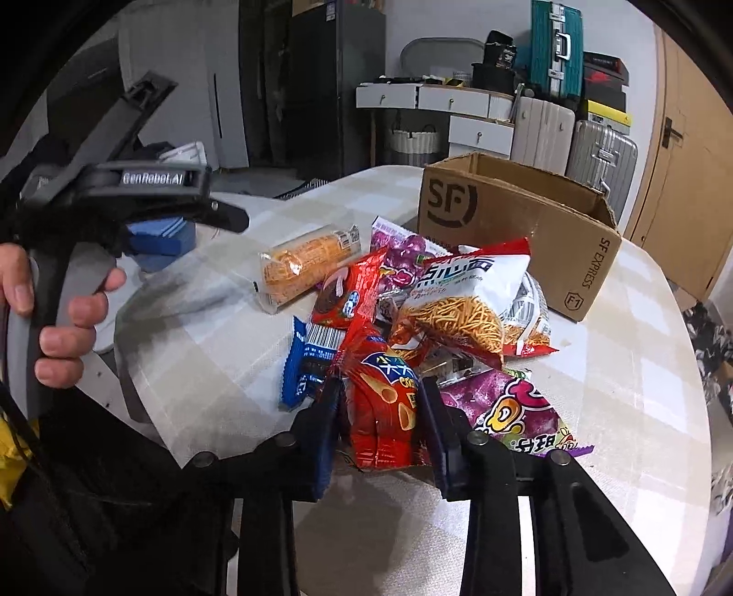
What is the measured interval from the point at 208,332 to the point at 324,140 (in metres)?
1.956

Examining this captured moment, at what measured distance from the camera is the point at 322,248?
0.253 m

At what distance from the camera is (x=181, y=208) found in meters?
0.117

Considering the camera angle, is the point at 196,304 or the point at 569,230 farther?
the point at 196,304

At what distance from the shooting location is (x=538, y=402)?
0.118 m

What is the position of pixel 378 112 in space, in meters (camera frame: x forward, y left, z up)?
(1.494, 0.010, 1.339)

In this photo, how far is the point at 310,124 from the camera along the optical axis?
66.54 inches

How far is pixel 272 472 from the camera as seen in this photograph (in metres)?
0.064

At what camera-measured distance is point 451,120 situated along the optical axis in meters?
1.194

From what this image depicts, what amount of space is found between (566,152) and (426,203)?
4.200 ft

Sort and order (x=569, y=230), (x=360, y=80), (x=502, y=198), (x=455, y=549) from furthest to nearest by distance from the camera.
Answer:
(x=360, y=80), (x=502, y=198), (x=569, y=230), (x=455, y=549)

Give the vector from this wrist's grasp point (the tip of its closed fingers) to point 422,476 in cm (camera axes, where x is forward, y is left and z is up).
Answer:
(1.4, -2.3, -5.5)

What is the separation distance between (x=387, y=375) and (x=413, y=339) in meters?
0.041

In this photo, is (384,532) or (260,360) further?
(260,360)

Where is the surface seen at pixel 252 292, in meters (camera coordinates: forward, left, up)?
(0.265, 0.130, 0.025)

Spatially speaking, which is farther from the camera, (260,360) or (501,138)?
(501,138)

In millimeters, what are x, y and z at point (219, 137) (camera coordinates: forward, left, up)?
(2384, 1868, 2083)

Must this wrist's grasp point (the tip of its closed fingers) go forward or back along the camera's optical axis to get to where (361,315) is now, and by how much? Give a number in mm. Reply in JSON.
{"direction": "forward", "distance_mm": 47}

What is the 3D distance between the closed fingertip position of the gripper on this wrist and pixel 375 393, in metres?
0.032

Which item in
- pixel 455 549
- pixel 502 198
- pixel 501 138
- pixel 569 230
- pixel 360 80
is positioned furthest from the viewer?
pixel 360 80

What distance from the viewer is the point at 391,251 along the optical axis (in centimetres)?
23.4

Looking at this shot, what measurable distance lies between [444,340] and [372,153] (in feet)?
6.394

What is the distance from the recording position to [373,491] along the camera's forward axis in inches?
5.42

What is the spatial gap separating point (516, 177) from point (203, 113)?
362.6cm

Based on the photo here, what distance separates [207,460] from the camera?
0.064 meters

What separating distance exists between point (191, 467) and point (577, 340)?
0.288 m

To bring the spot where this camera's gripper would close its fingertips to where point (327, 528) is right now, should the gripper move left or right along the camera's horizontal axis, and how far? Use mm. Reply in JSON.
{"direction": "left", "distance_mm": 30}
